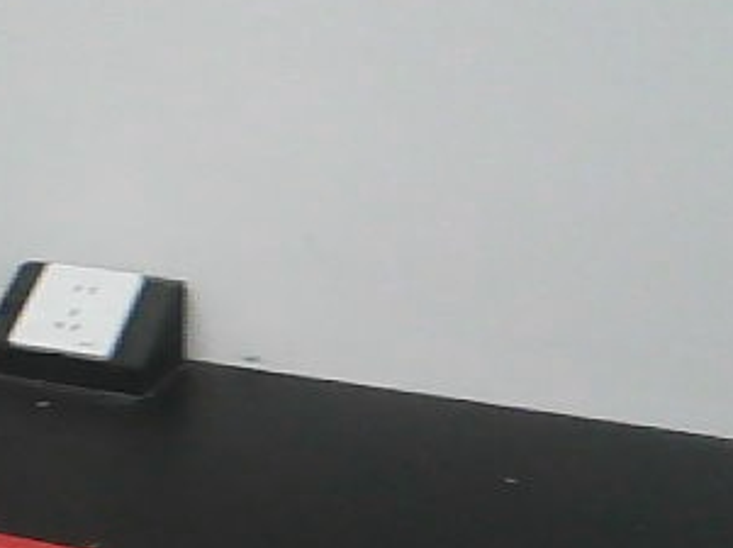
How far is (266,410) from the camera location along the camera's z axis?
0.89 metres

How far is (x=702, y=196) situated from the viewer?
0.86 metres

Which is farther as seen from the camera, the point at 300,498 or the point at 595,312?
the point at 595,312

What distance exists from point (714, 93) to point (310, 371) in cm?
35.1

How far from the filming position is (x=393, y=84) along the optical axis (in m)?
0.89

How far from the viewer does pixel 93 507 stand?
2.394ft

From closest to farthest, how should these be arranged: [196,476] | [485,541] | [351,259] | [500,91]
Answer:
[485,541]
[196,476]
[500,91]
[351,259]

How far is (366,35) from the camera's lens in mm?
880

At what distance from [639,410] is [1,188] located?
0.53m

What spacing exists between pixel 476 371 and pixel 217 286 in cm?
21.2

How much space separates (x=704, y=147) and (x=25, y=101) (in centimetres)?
50.6

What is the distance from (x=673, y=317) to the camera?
890mm

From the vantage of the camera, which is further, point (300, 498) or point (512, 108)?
point (512, 108)

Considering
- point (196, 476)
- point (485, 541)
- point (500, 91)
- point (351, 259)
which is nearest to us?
point (485, 541)

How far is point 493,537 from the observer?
0.74m

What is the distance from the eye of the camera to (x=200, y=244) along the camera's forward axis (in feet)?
3.13

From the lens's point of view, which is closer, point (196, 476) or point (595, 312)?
point (196, 476)

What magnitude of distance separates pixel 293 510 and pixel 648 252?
0.32 meters

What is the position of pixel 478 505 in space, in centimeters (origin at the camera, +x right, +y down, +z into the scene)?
(7.1, 14.7, 77.6)

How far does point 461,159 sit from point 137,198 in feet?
0.84

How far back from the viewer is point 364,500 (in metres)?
0.77

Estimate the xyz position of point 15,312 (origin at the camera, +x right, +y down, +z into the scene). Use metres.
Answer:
(-0.277, 0.030, 0.934)

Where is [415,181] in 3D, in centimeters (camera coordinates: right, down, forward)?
(3.5, -6.7, 90.2)
